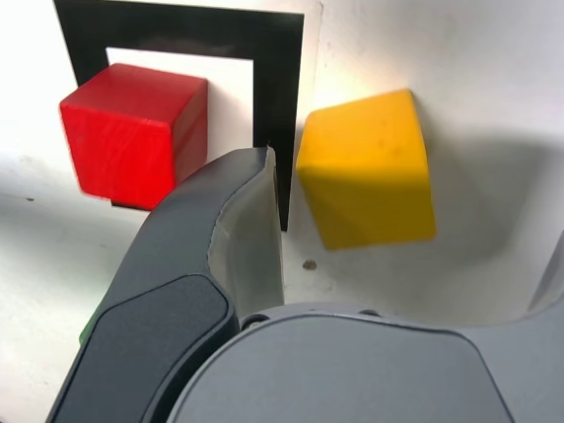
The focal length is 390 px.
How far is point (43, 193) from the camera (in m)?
0.215
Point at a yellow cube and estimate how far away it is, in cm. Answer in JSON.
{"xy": [362, 167], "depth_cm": 11.8}
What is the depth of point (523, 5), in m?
0.121
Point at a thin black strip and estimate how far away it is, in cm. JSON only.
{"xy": [94, 24], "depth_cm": 15.0}
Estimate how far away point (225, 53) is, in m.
0.148
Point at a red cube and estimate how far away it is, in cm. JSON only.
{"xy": [136, 121], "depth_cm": 12.6}
